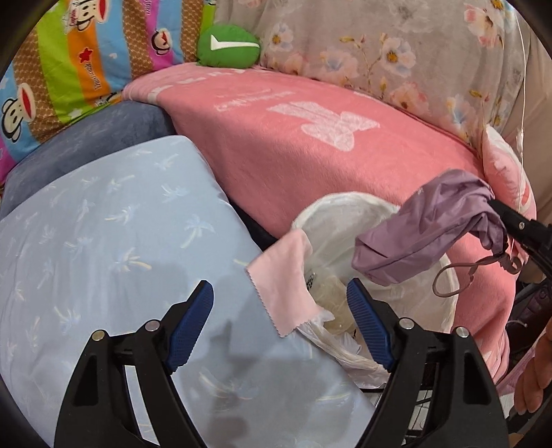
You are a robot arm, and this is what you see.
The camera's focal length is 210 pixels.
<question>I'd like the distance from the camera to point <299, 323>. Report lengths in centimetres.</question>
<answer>17.3 centimetres</answer>
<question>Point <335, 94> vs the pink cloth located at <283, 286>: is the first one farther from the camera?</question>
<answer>Yes</answer>
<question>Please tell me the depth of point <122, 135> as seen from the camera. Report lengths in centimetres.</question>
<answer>47.4 centimetres</answer>
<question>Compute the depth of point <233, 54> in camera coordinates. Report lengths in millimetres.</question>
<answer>813 millimetres</answer>
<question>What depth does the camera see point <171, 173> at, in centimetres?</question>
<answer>30.7 centimetres</answer>
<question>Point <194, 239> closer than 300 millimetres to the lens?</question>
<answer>Yes</answer>
